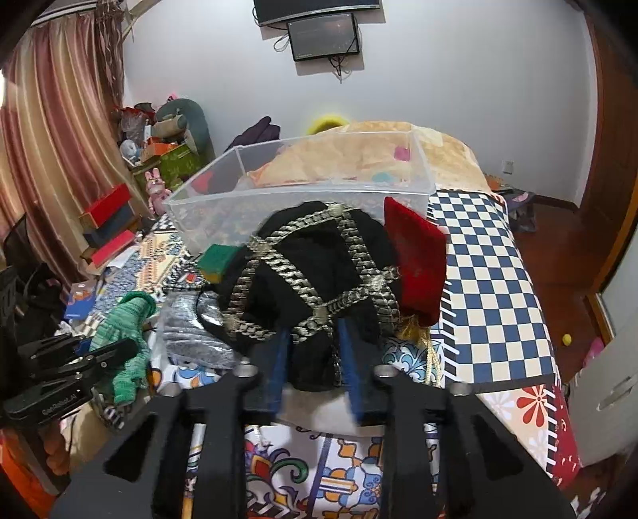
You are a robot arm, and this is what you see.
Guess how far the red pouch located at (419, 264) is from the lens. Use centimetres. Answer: Roughly 12.4 centimeters from the viewpoint.
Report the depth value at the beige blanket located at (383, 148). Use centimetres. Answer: About 27.4 centimeters.
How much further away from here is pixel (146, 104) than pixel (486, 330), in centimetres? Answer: 116.0 centimeters, approximately.
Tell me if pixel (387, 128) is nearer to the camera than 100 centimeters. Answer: yes
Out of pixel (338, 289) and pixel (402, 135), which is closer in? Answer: That's pixel (338, 289).
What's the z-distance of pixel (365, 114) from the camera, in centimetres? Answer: Pixel (365, 114) sits about 131.5 centimeters away.
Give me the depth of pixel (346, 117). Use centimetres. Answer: 135.8 centimeters.
